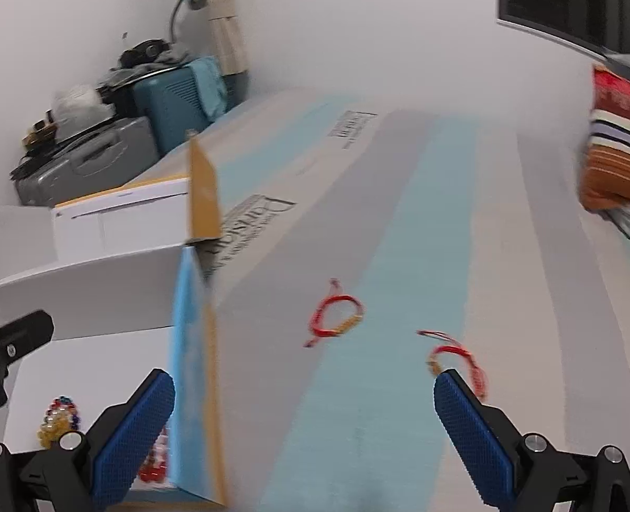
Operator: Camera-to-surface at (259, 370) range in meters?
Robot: 0.326 m
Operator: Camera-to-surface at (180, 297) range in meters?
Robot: 0.253 m
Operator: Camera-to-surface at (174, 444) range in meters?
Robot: 0.160 m
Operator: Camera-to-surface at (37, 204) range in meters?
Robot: 0.613 m
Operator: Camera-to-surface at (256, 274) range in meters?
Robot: 0.449 m
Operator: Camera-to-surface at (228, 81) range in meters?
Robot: 1.156 m
